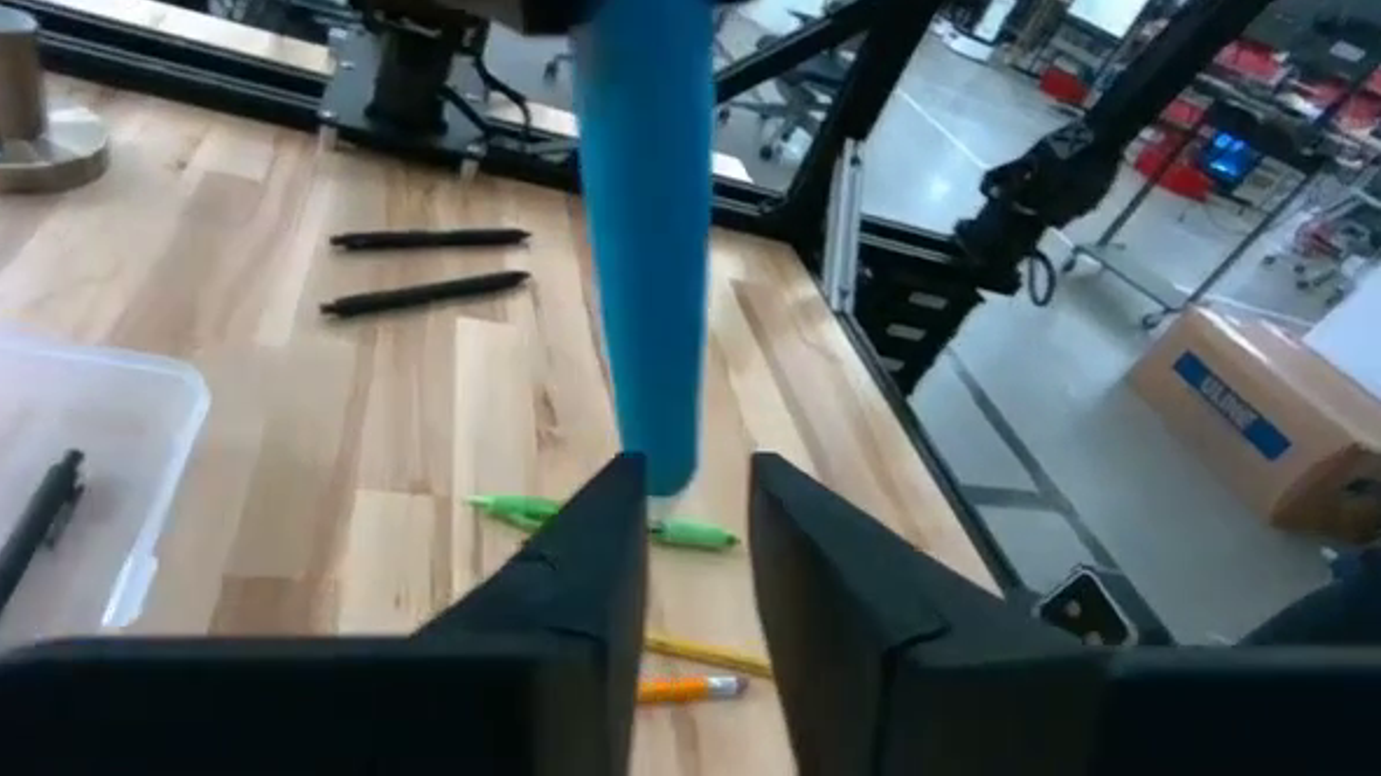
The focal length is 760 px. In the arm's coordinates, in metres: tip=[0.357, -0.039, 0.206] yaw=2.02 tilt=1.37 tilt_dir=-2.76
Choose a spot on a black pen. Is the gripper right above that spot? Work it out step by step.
Black pen: pixel (382, 300)
Going straight down, the gripper lands: below the picture
Offset right in the picture: about -0.115 m
Offset up in the picture: about 0.312 m
Picture right, in the arm's axes = (cos(yaw), sin(yaw)) = (cos(2.02), sin(2.02)) = (-0.434, 0.901)
Picture up, in the arm's axes = (-sin(yaw), cos(yaw)) = (-0.901, -0.434)
Move = offset right * picture right + offset up * picture up = -0.115 * (-0.434, 0.901) + 0.312 * (-0.901, -0.434) = (-0.231, -0.239) m
Target = tip + move = (0.357, -0.039) + (-0.231, -0.239) = (0.126, -0.278) m
Distance to move = sqrt((-0.231)^2 + (-0.239)^2) = 0.332 m
Lined up (within 0.02 m)? 0.332 >= 0.02, so no
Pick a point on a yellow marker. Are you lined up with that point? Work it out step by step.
Yellow marker: pixel (718, 657)
Going straight down, the gripper lands: below the picture
Offset right in the picture: about 0.088 m
Offset up in the picture: about 0.132 m
Picture right, in the arm's axes = (cos(yaw), sin(yaw)) = (cos(2.02), sin(2.02)) = (-0.434, 0.901)
Picture up, in the arm's axes = (-sin(yaw), cos(yaw)) = (-0.901, -0.434)
Move = offset right * picture right + offset up * picture up = 0.088 * (-0.434, 0.901) + 0.132 * (-0.901, -0.434) = (-0.157, 0.022) m
Target = tip + move = (0.357, -0.039) + (-0.157, 0.022) = (0.200, -0.017) m
Distance to move = sqrt((-0.157)^2 + 0.022^2) = 0.159 m
Lined up (within 0.02 m)? 0.159 >= 0.02, so no
